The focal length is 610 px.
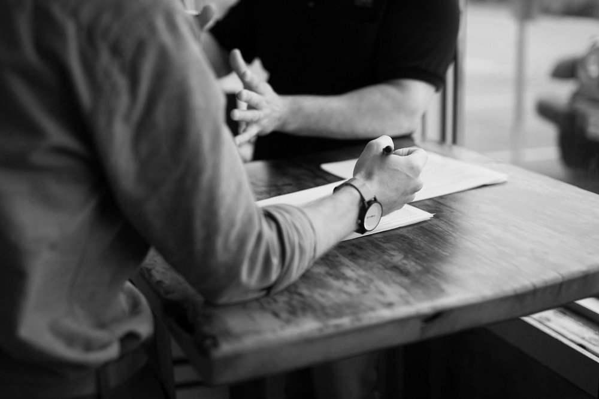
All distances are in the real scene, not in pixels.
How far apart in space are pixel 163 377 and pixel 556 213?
0.85 metres

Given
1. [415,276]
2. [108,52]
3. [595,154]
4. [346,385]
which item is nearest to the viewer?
[108,52]

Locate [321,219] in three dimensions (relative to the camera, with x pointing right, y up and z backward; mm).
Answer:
(33, -29, -904)

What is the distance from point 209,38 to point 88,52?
4.88 ft

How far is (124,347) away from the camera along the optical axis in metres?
0.82

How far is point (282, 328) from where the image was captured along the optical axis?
0.77 m

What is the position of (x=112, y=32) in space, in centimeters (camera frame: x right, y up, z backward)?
(-20, 18, -66)

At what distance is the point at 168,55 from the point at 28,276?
1.02ft

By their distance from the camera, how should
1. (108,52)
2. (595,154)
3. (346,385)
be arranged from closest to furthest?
(108,52) < (346,385) < (595,154)

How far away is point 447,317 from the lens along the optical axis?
0.83 meters

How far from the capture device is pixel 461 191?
50.8 inches

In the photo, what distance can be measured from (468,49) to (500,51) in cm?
73

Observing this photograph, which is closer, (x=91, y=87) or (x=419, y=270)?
(x=91, y=87)

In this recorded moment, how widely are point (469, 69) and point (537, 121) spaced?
5.02m

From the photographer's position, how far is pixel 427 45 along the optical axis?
5.60 ft

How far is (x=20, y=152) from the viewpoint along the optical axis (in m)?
0.68

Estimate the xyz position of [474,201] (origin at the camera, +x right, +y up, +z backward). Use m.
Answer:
(0.35, 0.00, -1.22)

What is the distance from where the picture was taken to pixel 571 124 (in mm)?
2207

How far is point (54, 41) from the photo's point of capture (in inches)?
25.7

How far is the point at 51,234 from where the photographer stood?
2.34 feet

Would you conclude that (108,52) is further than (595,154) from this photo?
No

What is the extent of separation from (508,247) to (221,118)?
1.78ft

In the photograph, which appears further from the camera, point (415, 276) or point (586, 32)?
point (586, 32)
